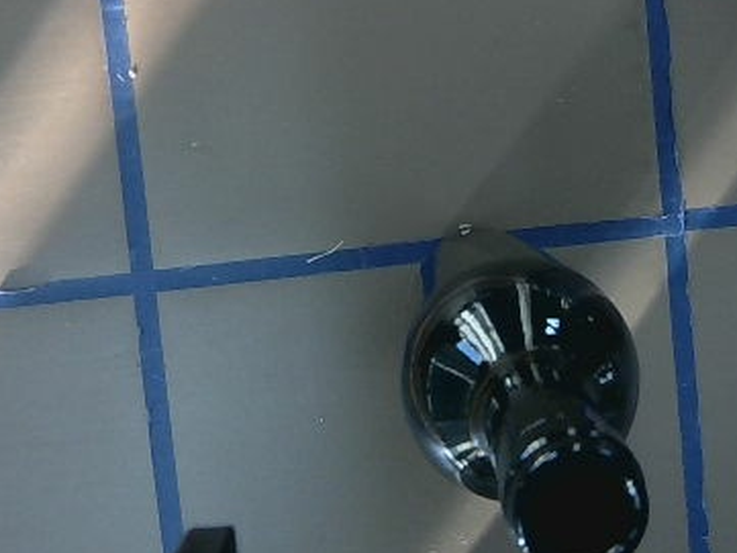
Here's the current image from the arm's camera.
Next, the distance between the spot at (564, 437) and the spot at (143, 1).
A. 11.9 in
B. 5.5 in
A. 11.9 in
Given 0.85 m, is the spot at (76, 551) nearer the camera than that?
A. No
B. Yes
B. Yes
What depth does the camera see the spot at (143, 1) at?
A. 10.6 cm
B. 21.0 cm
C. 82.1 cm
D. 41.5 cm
D. 41.5 cm
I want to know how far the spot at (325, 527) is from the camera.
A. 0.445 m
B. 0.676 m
A. 0.445 m
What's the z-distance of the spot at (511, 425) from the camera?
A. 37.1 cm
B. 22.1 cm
B. 22.1 cm
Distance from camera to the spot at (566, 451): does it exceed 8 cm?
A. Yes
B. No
A. Yes
